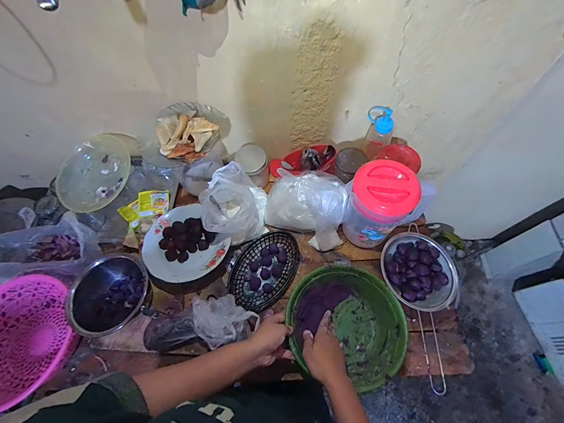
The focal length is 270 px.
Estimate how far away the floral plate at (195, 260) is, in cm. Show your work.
Endpoints: (142, 259), (201, 207)
Physical size: about 19.2 cm
Apparent size = sqrt((201 - 142)^2 + (259 - 207)^2) = 79 px
Distance from the camera = focal length * physical size / apparent size = 270 * 19.2 / 79 = 65.6 cm
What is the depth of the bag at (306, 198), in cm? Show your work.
Endpoints: (266, 202), (346, 202)
Physical size: about 19.9 cm
Apparent size = 346 - 266 = 80 px
Distance from the camera = focal length * physical size / apparent size = 270 * 19.9 / 80 = 67.2 cm
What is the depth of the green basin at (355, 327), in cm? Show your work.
Endpoints: (357, 268), (358, 393)
Physical size: about 27.5 cm
Apparent size = sqrt((358 - 357)^2 + (393 - 268)^2) = 125 px
Distance from the camera = focal length * physical size / apparent size = 270 * 27.5 / 125 = 59.4 cm
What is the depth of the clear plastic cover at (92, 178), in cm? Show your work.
Endpoints: (93, 136), (93, 211)
Physical size: about 21.0 cm
Apparent size = 211 - 136 = 75 px
Distance from the camera = focal length * physical size / apparent size = 270 * 21.0 / 75 = 75.6 cm
